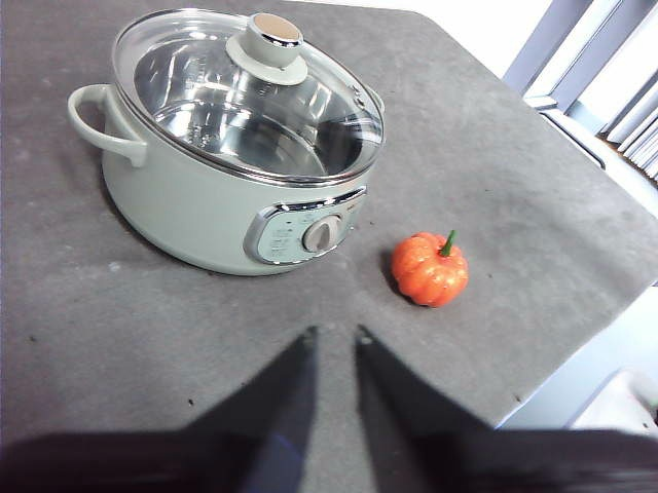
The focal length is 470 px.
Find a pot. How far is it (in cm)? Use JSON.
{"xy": [207, 196], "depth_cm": 35.3}
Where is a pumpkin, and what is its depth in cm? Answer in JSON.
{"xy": [431, 269], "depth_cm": 48.2}
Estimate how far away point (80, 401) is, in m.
0.33
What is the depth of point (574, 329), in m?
0.58
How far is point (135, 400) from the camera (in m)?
0.34
